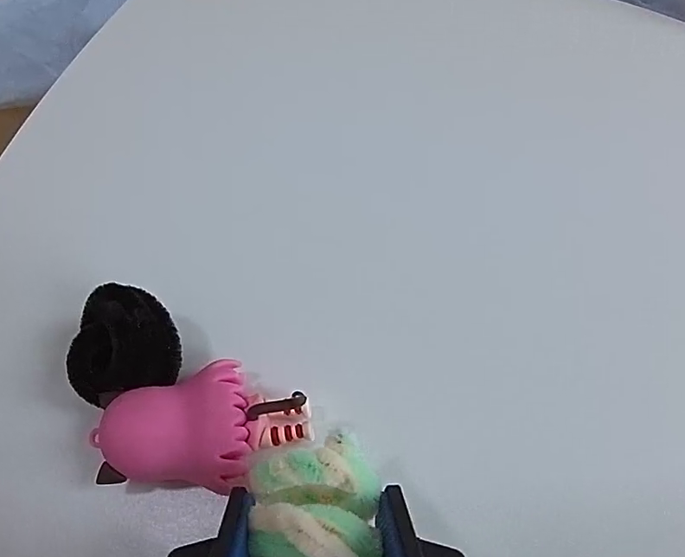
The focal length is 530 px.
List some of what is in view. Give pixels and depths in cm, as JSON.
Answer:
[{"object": "black scrunchie", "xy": [126, 340], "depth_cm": 13.8}, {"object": "pink toy", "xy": [177, 438], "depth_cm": 12.7}]

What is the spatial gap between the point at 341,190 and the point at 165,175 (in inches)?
2.77

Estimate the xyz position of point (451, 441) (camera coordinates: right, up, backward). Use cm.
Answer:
(3.0, -4.3, -13.6)

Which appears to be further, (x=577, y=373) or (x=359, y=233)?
(x=359, y=233)

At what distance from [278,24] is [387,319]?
6.66 inches

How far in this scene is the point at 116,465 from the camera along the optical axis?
0.422 ft

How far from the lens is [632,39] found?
0.220 metres

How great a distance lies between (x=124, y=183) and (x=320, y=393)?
0.395ft

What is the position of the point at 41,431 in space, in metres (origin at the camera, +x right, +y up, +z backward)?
(-0.099, -0.047, -0.150)

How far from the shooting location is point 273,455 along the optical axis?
0.116m

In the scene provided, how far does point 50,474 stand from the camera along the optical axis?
0.143 m

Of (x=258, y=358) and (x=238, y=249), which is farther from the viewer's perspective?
(x=238, y=249)

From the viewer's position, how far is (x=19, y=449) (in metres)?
0.148

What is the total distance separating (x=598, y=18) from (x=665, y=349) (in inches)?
7.16

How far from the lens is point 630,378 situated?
0.457 feet

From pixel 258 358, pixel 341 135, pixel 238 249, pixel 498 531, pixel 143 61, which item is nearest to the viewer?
pixel 498 531

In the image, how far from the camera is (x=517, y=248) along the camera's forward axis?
164 mm

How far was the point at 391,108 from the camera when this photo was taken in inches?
7.93
